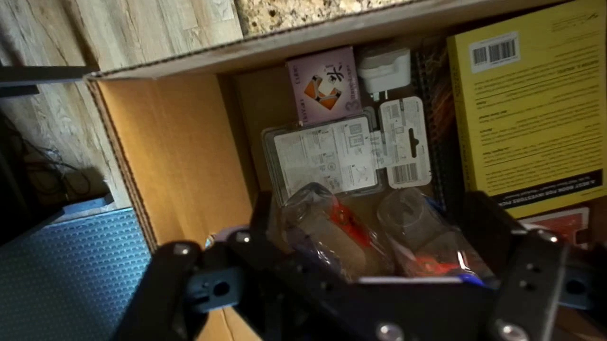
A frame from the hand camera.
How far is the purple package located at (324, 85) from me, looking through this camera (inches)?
12.2 in
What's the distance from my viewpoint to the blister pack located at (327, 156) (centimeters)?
35.4 cm
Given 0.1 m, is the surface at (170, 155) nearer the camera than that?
No
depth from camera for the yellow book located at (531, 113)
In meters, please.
0.337 m
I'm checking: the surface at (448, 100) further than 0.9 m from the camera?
No
